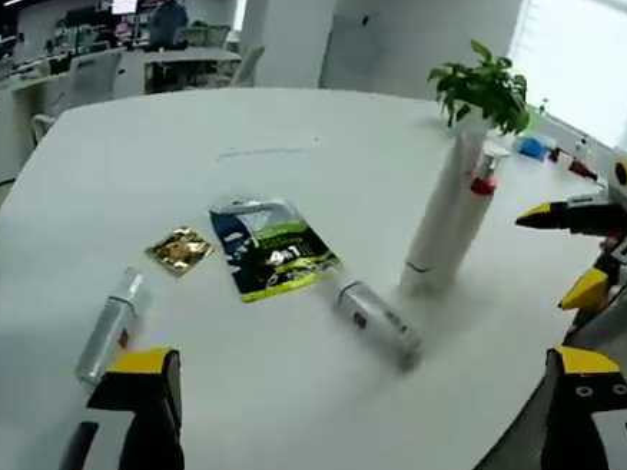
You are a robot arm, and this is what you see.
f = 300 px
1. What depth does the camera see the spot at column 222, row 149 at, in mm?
556mm.
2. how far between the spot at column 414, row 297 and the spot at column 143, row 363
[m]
0.286m.
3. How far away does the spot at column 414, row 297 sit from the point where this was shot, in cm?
31.7cm.
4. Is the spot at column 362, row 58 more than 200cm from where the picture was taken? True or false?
True.
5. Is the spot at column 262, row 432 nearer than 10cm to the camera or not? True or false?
False.
